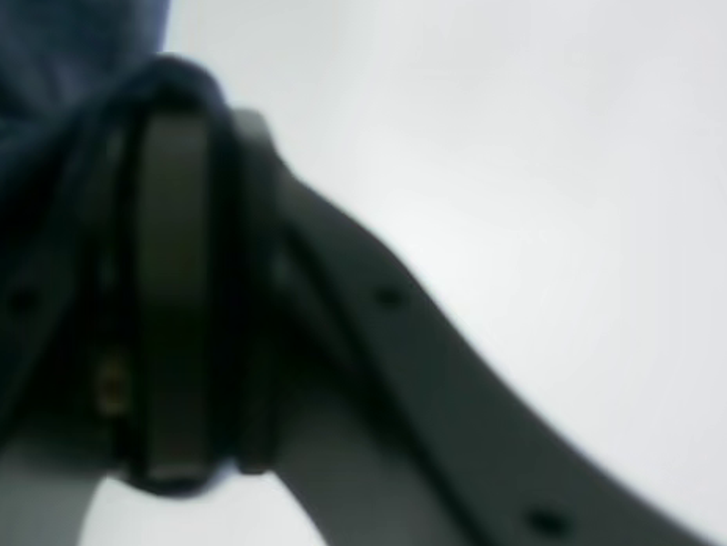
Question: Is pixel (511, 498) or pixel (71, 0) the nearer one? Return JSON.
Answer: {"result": "pixel (511, 498)"}

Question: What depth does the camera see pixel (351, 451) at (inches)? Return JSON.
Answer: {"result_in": 3.2}

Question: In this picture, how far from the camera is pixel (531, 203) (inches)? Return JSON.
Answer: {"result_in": 8.6}

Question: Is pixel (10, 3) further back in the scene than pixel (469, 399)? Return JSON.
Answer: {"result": true}

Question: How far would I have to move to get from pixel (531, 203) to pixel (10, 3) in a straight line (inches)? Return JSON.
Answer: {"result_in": 5.2}

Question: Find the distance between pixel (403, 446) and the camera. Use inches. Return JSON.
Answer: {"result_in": 2.8}

